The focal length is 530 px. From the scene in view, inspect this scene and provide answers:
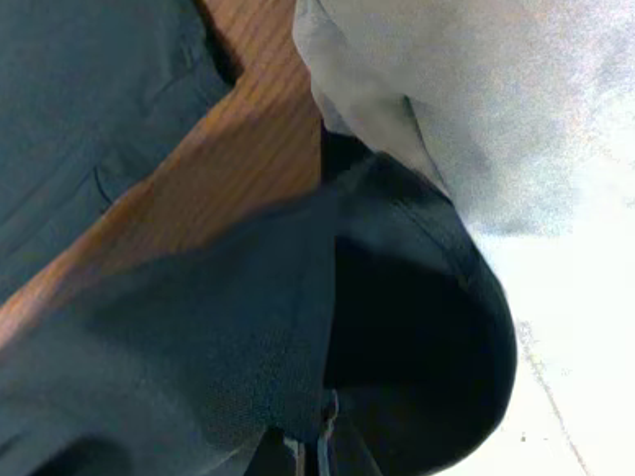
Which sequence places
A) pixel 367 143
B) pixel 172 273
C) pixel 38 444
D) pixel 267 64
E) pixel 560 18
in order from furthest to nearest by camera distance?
pixel 38 444 > pixel 172 273 > pixel 267 64 > pixel 367 143 > pixel 560 18

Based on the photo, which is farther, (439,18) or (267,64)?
(267,64)

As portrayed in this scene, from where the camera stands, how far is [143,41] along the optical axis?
7.39 inches

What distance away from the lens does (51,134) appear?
0.208 m

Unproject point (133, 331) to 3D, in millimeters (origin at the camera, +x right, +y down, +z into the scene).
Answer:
(-74, 37, 210)

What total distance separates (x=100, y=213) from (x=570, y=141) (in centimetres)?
16.6

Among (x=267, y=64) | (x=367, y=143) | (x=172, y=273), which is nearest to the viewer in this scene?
(x=367, y=143)

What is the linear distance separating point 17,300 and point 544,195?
217mm

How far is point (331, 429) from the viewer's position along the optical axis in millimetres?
80

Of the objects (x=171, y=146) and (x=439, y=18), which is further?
(x=171, y=146)

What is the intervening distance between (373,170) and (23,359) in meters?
0.182

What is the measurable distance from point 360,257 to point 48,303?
0.144 meters

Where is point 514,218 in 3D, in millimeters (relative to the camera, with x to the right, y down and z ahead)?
(51, -5, 139)

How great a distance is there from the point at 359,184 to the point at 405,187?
1.4cm

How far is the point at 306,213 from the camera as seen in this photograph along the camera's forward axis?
17.4 centimetres

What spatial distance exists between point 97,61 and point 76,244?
7.3cm

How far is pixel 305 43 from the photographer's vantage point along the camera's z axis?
15.9 cm

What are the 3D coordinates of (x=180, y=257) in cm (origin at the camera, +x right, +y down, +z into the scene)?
(-5.1, 0.7, 19.9)

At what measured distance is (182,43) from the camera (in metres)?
0.181

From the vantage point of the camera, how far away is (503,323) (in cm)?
15.4

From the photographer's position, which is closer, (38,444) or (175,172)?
(175,172)

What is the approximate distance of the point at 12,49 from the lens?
208 millimetres

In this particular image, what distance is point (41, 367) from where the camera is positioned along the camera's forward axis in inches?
9.03
